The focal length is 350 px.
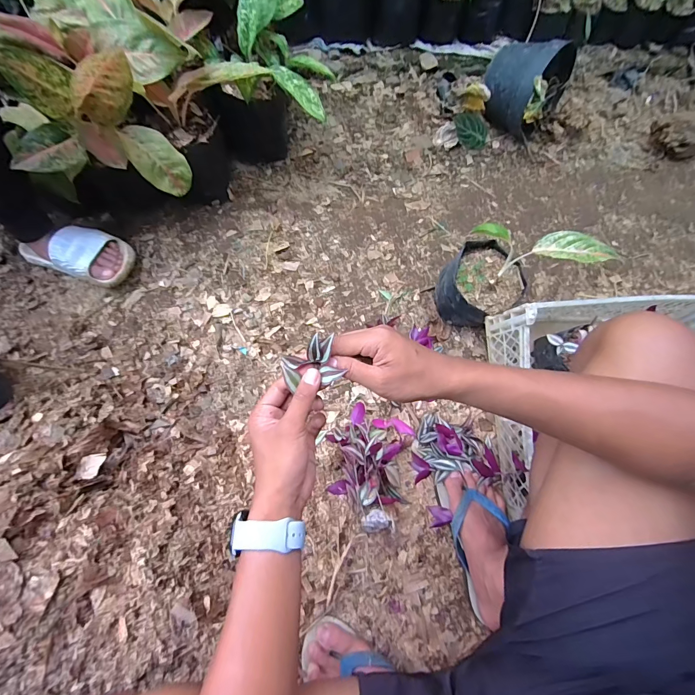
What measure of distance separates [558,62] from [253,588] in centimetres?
130.8

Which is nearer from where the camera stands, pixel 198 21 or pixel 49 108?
pixel 49 108

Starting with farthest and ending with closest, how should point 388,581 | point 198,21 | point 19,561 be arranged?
point 198,21
point 388,581
point 19,561

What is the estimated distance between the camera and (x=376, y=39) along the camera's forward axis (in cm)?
105.9

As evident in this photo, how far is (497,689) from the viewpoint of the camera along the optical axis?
0.36 metres

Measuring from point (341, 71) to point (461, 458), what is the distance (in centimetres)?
114.6

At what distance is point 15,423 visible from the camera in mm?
590

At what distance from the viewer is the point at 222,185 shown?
868 millimetres

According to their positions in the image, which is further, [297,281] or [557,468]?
[297,281]

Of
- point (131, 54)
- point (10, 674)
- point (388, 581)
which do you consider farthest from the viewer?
point (131, 54)

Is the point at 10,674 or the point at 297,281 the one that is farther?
the point at 297,281

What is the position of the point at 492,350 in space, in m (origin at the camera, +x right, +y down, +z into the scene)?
(0.286, 0.006, 0.684)

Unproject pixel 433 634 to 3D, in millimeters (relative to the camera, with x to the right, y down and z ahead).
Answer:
(141, 472, 570)

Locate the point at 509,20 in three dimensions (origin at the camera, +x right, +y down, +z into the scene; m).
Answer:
(0.495, -0.997, 1.058)

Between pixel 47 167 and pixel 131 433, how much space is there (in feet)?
1.68

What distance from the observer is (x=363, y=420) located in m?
0.68

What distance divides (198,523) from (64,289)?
637 millimetres

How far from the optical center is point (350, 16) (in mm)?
1000

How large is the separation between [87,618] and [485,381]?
21.64 inches

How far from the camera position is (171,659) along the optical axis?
0.44 meters

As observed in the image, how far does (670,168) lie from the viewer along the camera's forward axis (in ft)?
3.22

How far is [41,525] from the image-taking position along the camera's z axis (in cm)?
47.0

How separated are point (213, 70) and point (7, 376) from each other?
73.7 centimetres
